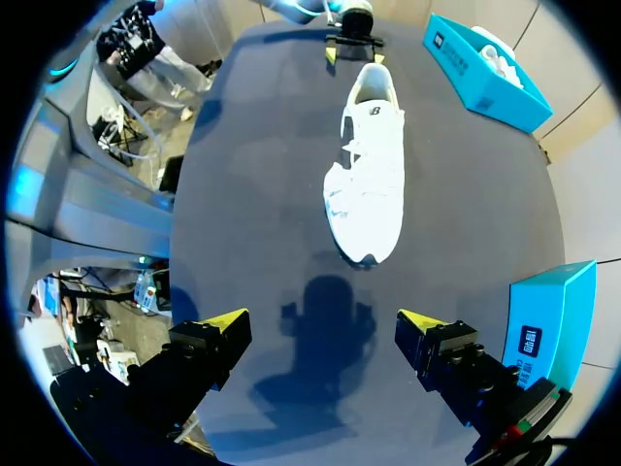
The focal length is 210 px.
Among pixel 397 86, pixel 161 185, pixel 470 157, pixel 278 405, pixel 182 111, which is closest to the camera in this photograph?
pixel 278 405

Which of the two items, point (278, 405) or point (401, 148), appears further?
point (278, 405)

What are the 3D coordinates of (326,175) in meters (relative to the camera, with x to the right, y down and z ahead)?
(0.004, -0.099, 0.308)

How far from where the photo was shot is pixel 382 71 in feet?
0.694

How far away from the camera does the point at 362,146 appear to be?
0.227m

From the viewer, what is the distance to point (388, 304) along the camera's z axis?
0.908 ft

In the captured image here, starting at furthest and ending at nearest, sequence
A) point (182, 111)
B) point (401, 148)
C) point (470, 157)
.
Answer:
1. point (182, 111)
2. point (470, 157)
3. point (401, 148)

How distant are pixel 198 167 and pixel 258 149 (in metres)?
0.130

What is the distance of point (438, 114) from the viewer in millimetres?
326

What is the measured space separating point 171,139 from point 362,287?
1958 millimetres

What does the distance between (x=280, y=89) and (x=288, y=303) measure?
421 millimetres

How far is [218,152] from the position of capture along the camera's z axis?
0.327 meters

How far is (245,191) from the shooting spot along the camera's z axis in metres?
0.311

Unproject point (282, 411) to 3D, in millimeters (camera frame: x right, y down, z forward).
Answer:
(-71, 295, 252)

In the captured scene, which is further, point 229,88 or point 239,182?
point 229,88

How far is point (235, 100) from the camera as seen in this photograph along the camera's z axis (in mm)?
350

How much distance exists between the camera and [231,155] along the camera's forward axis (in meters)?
0.324

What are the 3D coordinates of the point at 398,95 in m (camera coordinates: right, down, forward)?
(0.158, -0.304, 0.336)

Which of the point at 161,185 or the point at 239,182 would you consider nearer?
the point at 239,182

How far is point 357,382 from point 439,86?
65.1 cm

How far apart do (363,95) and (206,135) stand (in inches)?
12.56

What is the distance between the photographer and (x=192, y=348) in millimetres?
61

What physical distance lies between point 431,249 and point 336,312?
173 millimetres
